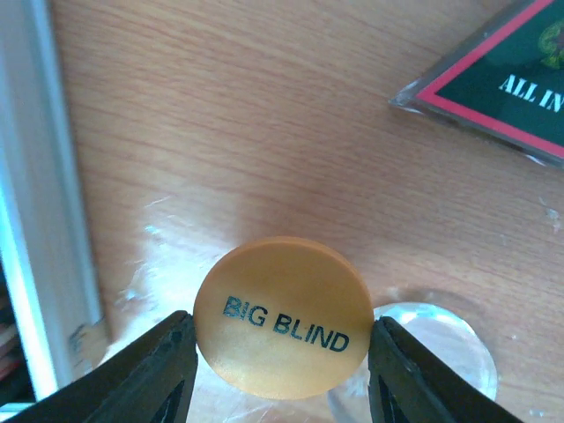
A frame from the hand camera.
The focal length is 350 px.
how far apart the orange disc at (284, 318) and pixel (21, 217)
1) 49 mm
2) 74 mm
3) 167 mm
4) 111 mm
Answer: 2)
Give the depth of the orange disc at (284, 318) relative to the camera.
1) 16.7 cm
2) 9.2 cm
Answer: 2)
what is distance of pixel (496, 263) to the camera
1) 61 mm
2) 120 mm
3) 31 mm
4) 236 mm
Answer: 2)
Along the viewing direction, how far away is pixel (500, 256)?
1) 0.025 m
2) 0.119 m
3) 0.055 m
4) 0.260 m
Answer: 2)
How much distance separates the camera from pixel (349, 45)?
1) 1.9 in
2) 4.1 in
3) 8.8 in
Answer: 2)
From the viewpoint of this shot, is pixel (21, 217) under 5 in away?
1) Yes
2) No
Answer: 1)
